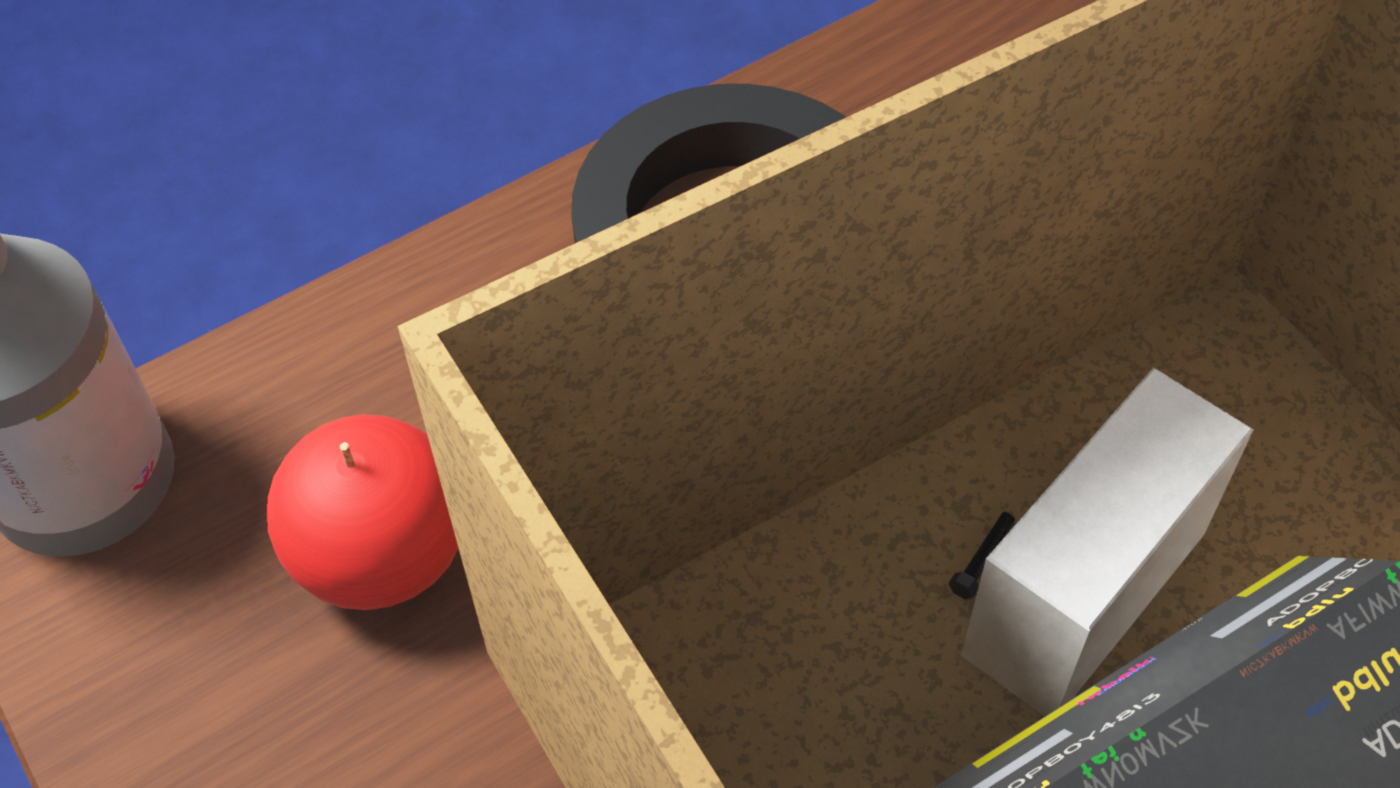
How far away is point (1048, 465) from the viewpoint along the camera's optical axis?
1.817 feet

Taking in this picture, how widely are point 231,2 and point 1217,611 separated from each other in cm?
177.3

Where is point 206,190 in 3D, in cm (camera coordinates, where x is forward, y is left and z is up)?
(182.8, 53.3, 22.0)

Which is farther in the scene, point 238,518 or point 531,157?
point 531,157

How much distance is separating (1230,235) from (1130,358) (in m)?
0.053

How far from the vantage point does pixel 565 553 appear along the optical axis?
34.8 cm

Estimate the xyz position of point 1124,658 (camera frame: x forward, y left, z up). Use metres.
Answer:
(0.515, -0.129, -0.080)

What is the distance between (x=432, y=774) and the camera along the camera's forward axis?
19.71 inches

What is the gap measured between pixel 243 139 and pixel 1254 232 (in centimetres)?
148.1

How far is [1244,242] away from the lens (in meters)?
0.585

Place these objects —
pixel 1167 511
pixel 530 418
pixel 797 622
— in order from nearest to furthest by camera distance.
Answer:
pixel 530 418, pixel 1167 511, pixel 797 622

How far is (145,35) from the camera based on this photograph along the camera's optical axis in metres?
1.962

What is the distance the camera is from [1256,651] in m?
0.383

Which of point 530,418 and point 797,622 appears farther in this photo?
point 797,622

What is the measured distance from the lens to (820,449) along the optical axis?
52.7 centimetres

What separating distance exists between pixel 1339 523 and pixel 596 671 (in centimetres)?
29.5

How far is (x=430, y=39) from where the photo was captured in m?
1.952
